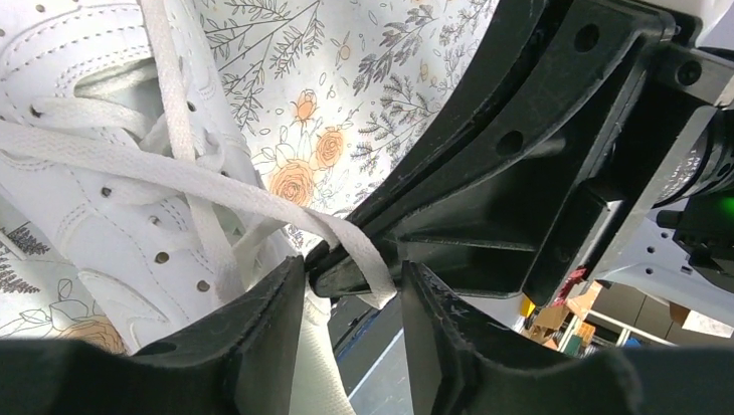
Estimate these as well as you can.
Query: Give me the depth of the surface at <483, 348>.
(A) 7.4 centimeters
(B) 3.4 centimeters
Result: (A)
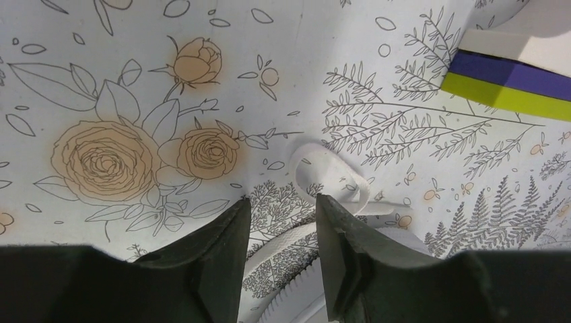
Query: Give me the depth of the surface at <333, 190>.
(A) 16.6 centimeters
(B) 30.0 centimeters
Result: (A)
